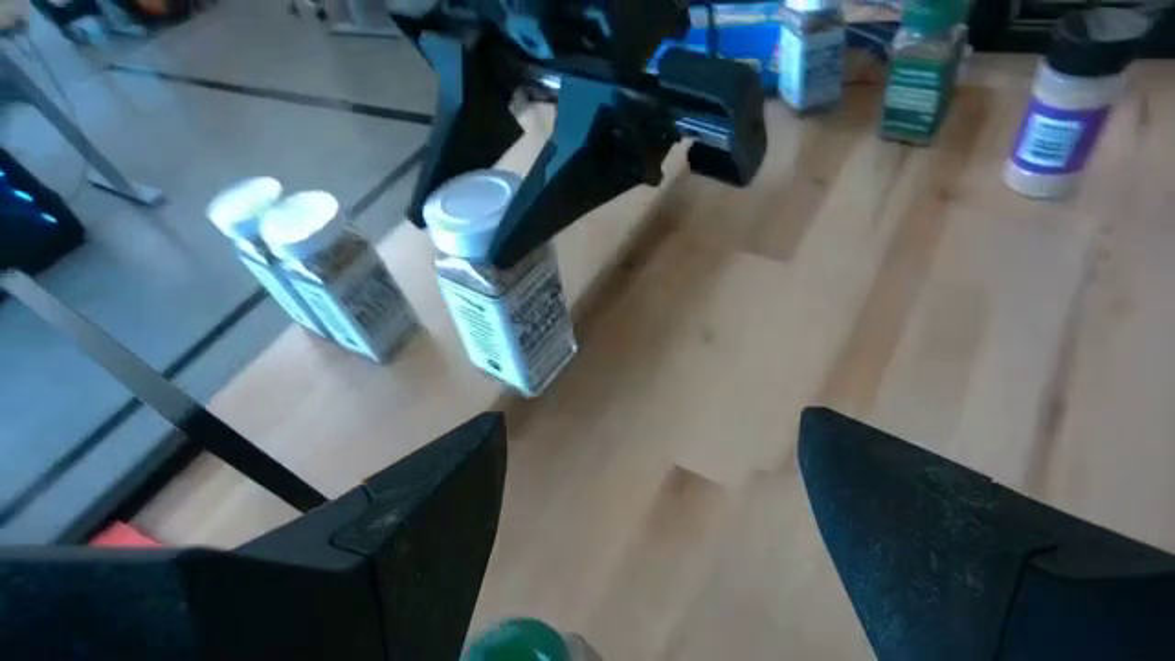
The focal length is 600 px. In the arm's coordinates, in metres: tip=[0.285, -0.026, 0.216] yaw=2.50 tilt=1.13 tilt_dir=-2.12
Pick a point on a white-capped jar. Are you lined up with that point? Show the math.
White-capped jar: at (500, 278)
Spot straight below the gripper: below the image
Error right in the image ≈ -0.062 m
Error up in the image ≈ 0.132 m
Image right, in the arm's axes = (cos(yaw), sin(yaw)) = (cos(2.50), sin(2.50)) = (-0.801, 0.598)
Image up, in the arm's axes = (-sin(yaw), cos(yaw)) = (-0.598, -0.801)
Move = error right × image right + error up × image up = -0.062 × (-0.801, 0.598) + 0.132 × (-0.598, -0.801) = (-0.029, -0.143) m
New position = tip + move = (0.285, -0.026) + (-0.029, -0.143) = (0.256, -0.169) m
Length of the move = √((-0.029)² + (-0.143)²) = 0.146 m
Lined up (within 0.02 m)? 0.146 ≥ 0.02, so no
